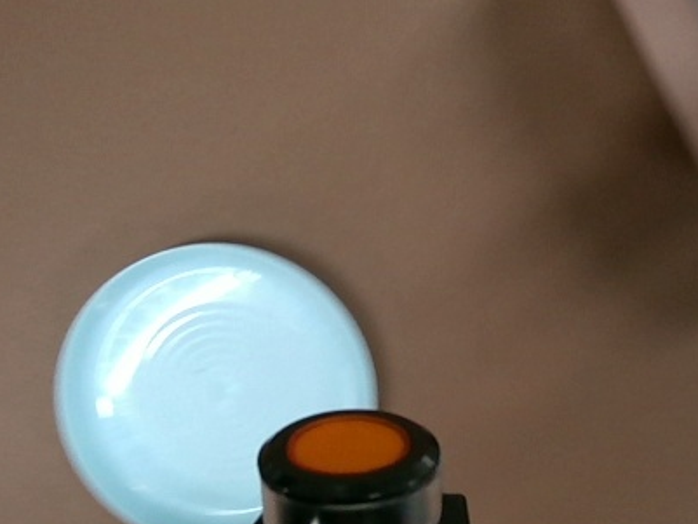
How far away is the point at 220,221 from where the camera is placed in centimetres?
40.8

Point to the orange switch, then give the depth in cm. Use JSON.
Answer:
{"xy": [350, 476], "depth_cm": 11.6}

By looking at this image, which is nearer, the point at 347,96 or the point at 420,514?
the point at 420,514

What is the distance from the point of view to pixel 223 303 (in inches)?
15.97

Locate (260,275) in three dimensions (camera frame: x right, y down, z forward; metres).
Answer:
(-0.051, 0.009, 0.400)

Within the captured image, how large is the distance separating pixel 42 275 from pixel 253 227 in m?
0.129

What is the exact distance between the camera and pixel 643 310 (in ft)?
1.316

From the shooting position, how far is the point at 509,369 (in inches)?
16.05

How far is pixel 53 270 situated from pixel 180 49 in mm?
150

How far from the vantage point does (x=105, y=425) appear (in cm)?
41.4

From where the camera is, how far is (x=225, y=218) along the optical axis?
408mm

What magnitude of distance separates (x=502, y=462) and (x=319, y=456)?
32.0 cm

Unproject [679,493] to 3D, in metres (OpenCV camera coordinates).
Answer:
(0.213, 0.149, 0.410)

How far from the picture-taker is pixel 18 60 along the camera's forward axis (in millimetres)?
405

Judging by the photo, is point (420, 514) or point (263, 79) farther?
point (263, 79)

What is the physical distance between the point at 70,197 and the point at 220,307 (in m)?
0.108

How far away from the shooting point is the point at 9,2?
40.2cm

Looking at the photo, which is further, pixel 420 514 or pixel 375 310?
pixel 375 310
